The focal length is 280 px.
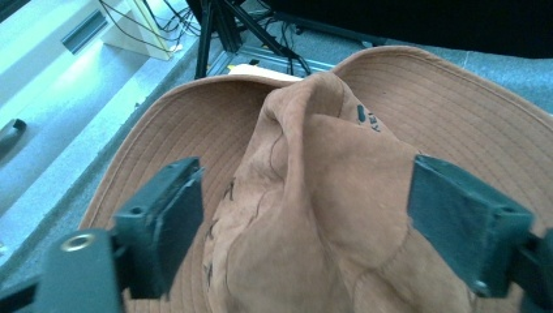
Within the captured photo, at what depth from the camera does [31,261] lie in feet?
3.926

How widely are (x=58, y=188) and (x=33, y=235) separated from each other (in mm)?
208

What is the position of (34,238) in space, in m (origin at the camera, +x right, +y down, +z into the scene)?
(-1.017, 0.341, 1.179)

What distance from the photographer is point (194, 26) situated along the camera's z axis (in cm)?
157.4

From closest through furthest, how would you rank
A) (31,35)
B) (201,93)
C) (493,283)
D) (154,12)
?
(493,283)
(201,93)
(31,35)
(154,12)

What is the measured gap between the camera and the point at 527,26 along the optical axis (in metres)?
1.075

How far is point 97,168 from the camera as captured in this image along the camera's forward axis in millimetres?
1311

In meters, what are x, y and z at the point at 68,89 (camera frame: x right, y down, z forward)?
(-1.175, -0.381, 1.584)

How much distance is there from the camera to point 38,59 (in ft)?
3.498

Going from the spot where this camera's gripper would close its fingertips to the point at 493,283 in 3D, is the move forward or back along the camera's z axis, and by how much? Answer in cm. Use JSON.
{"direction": "back", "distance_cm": 4.2}

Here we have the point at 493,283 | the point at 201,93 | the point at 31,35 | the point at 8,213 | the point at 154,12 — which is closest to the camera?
the point at 493,283

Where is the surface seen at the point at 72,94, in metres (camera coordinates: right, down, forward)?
(-1.133, -0.346, 1.557)

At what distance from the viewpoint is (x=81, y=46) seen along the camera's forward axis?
1175mm

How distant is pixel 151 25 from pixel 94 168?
75.7cm

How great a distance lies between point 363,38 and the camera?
4.572 ft

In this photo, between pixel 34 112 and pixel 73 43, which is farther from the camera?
pixel 34 112

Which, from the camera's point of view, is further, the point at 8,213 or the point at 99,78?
the point at 99,78

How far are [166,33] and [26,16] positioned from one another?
25.92 inches

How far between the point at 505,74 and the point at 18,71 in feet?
6.236

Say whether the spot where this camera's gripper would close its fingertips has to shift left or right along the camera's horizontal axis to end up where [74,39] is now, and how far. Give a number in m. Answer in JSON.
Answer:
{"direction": "left", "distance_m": 0.830}

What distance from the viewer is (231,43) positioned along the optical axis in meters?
1.459

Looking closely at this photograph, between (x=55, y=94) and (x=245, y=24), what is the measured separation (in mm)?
1162

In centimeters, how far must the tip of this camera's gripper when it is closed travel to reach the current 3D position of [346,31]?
148.6

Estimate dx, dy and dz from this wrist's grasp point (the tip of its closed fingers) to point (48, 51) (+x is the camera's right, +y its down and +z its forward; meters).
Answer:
(-0.889, -0.414, 0.971)

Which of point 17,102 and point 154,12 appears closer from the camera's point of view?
point 17,102

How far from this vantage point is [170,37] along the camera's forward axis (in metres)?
1.578

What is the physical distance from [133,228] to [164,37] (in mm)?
1723
